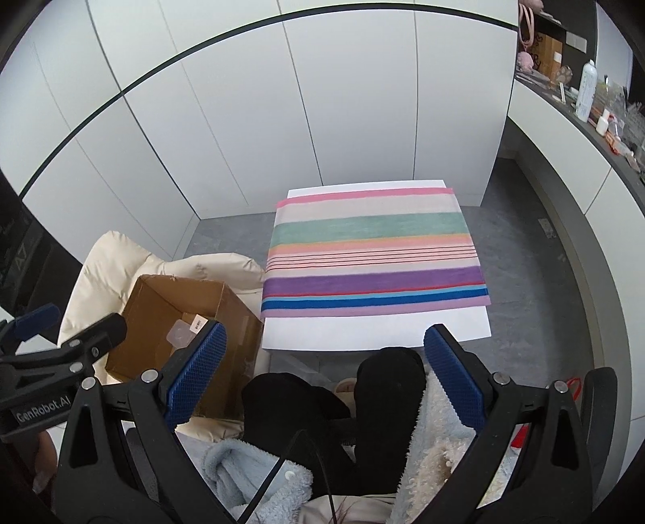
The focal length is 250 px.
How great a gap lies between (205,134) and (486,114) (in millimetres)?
1269

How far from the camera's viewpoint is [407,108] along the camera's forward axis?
83.5cm

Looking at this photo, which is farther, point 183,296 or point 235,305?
point 183,296

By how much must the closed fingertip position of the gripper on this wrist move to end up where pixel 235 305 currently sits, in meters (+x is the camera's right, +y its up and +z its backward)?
(-0.167, -0.059, -0.319)

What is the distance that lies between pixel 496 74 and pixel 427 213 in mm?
711

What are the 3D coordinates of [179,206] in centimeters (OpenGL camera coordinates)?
(-87.3, 29.3, -132.0)

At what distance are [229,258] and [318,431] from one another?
460 millimetres

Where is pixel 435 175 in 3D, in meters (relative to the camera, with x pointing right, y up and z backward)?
(0.555, 0.393, -1.094)

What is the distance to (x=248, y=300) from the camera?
0.654 meters

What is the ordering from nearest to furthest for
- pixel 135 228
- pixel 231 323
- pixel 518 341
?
pixel 231 323
pixel 518 341
pixel 135 228

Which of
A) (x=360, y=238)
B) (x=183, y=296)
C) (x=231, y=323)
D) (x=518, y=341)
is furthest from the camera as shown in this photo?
(x=518, y=341)

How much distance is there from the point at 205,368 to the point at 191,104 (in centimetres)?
115.7

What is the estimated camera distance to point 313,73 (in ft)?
2.457

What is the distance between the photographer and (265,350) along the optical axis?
545 millimetres

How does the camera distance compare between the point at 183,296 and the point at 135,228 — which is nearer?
the point at 183,296

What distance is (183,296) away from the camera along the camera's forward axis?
544 mm

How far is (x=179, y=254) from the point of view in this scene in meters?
1.325

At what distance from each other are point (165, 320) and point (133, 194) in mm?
794

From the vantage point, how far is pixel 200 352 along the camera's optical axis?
0.284ft

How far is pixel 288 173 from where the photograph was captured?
117.2cm

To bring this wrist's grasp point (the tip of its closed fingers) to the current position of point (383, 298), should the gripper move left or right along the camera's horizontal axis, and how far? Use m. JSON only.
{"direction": "right", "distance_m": 0.140}

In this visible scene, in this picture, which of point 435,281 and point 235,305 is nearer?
point 235,305

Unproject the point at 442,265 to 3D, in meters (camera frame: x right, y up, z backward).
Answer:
(0.300, -0.027, -0.575)

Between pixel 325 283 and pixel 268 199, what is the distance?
86.5cm

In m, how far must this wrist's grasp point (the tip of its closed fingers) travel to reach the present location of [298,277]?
0.499

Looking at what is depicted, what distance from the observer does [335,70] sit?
0.735 meters

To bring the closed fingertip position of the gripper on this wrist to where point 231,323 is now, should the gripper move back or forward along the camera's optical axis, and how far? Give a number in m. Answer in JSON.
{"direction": "forward", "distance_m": 0.297}
